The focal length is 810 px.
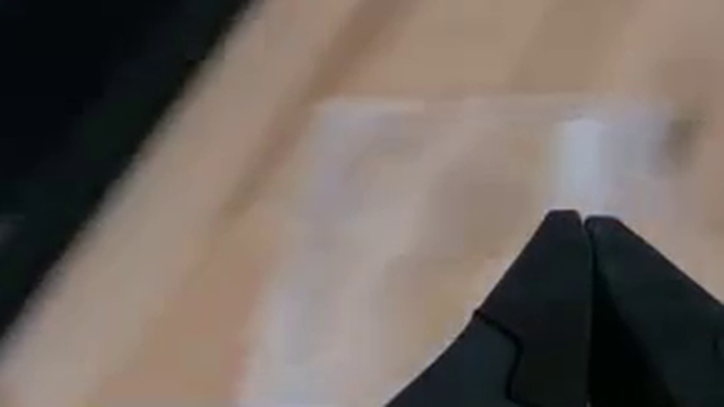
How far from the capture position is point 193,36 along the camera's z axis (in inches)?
15.77

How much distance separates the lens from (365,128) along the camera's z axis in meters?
0.358

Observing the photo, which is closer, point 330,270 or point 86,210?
point 330,270

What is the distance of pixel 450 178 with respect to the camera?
332mm

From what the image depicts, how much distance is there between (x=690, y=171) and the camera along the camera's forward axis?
0.294 m

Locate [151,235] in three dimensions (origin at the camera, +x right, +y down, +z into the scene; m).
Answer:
(-0.089, 0.013, 0.376)

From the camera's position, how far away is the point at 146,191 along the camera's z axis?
388mm

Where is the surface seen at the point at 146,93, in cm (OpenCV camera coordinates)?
(-9.7, -5.1, 39.2)

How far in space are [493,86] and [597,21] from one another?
2.15 inches

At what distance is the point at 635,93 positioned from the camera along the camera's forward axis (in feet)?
1.037

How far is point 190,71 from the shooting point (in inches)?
15.83

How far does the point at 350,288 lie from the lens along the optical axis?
0.329 m

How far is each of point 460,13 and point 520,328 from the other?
1.020ft

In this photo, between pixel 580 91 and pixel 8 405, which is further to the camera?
pixel 8 405

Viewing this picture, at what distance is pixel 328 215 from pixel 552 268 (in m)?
0.263

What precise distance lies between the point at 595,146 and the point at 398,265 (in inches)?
3.60

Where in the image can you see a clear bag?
(453,201)
